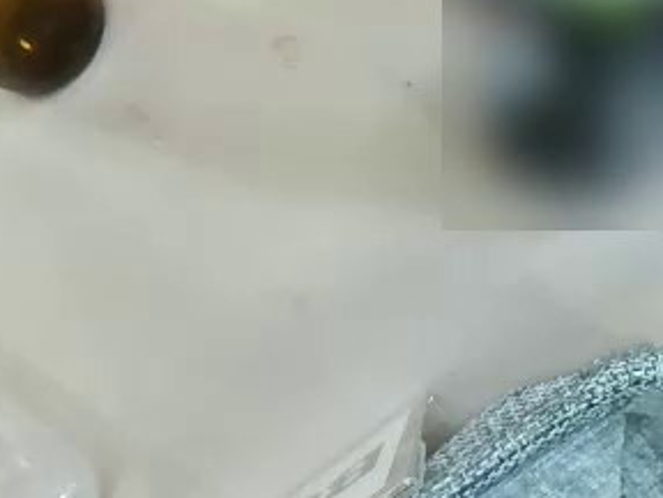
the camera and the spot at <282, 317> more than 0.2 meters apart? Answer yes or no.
yes
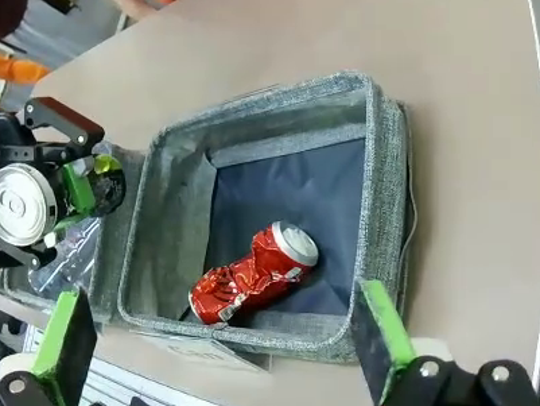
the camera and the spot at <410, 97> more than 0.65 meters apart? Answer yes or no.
no
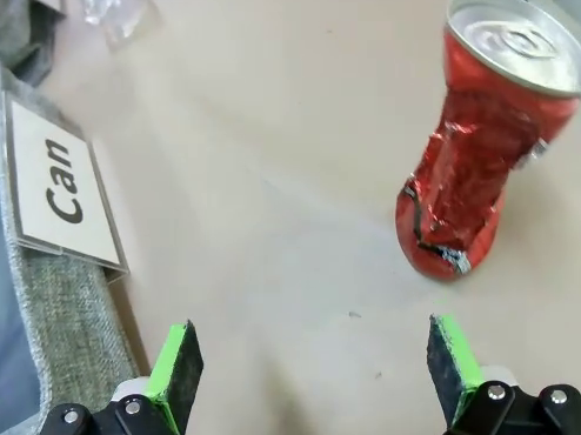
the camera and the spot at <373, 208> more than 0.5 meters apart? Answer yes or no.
no
